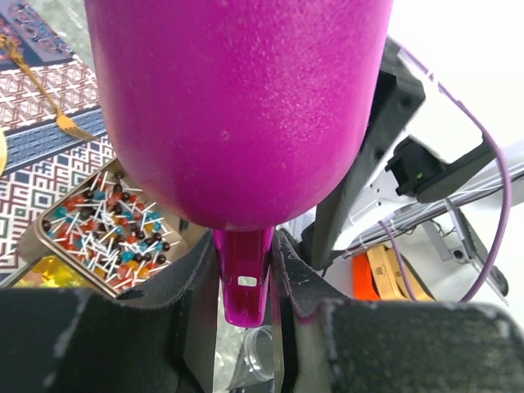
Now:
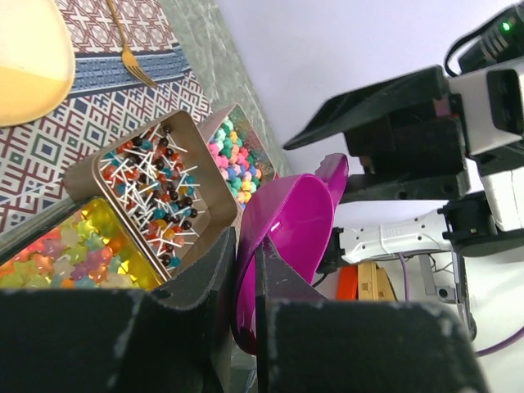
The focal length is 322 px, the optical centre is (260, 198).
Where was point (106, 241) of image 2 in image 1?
hidden
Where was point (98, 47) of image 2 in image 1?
[30, 119]
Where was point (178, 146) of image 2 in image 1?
[133, 188]
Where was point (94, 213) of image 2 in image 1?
[55, 272]
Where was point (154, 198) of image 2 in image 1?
[118, 243]
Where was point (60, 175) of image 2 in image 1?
[12, 246]
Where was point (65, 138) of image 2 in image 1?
[12, 211]
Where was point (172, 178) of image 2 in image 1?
[135, 219]
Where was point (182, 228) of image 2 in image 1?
[157, 263]
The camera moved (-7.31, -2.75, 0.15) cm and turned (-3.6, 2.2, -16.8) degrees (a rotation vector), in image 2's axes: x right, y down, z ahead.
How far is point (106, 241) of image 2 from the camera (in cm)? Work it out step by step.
Match in image 1: hidden, so can't triangulate
Depth by eye ≈ 35.6 cm
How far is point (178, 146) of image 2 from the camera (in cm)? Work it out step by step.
Match in image 1: (133, 188)
Lens distortion: small
With the camera's turn undone = (133, 188) rotated by (3.6, -2.2, 16.8) degrees = (129, 129)
Parallax in x = 129 - 178 = -49 px
Pixels from centre = 129 - 260 = -131 px
Depth = (focal length * move right - pixels from centre * move ahead) / parallax = (322 * (-7.31) - (-131) * 0.15) / (-49) = (-2353.82 - (-19.65)) / (-49) = -2334.17 / (-49) = 47.6 cm
